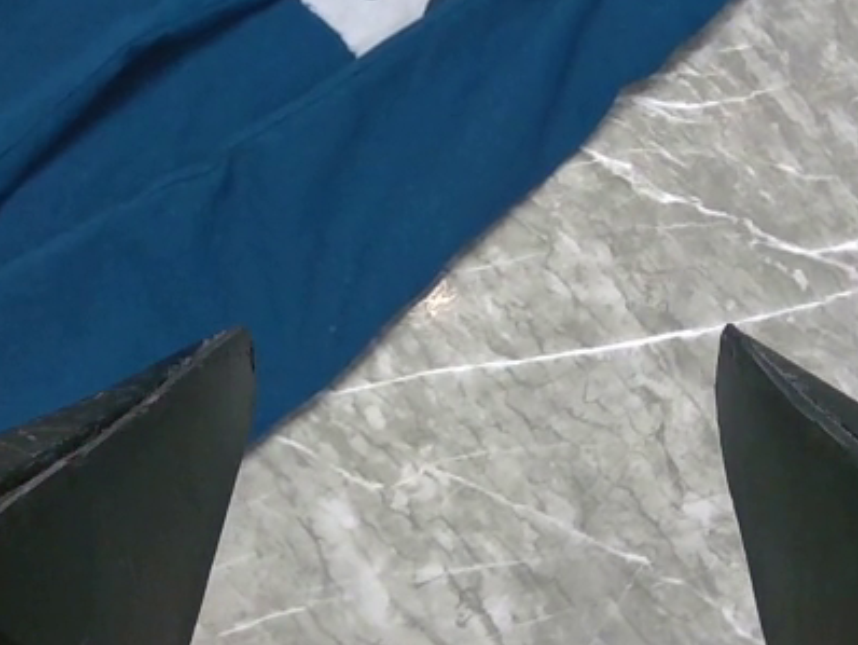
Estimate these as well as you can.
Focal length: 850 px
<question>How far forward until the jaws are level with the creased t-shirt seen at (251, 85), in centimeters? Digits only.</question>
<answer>19.8</answer>
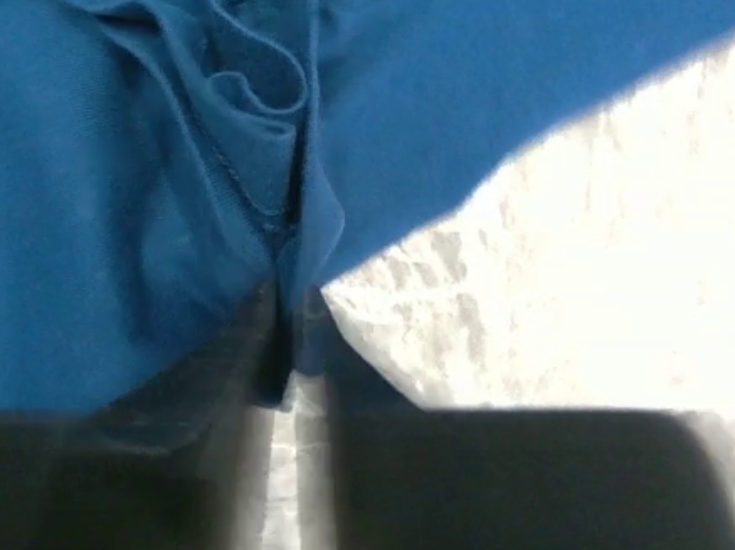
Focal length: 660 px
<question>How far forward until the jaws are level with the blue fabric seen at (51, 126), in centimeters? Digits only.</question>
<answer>4.4</answer>
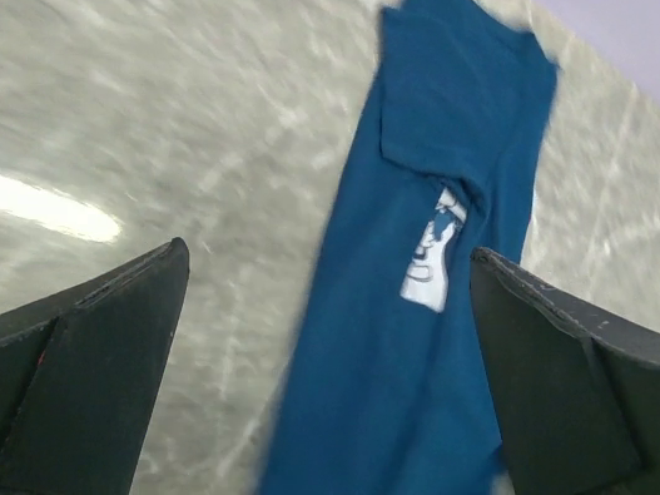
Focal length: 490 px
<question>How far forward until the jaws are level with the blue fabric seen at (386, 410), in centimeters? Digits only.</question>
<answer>4.4</answer>
